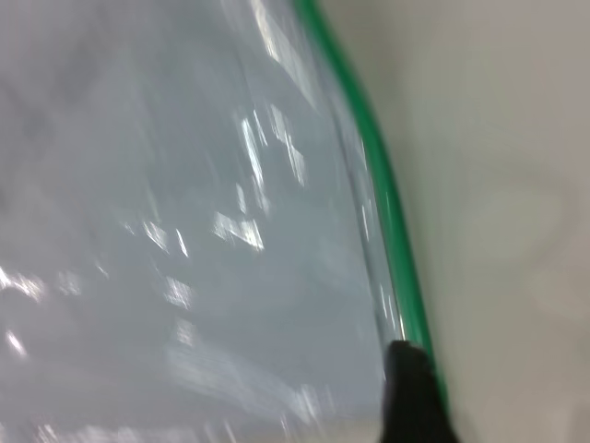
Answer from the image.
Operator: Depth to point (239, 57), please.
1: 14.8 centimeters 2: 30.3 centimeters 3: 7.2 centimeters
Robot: 2
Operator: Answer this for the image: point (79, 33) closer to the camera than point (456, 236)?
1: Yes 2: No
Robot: 2
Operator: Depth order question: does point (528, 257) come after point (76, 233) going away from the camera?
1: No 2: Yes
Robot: 1
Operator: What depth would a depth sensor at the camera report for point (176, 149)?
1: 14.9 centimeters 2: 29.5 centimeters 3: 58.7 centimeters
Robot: 2
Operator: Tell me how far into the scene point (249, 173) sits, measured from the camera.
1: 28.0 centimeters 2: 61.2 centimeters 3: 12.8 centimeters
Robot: 1
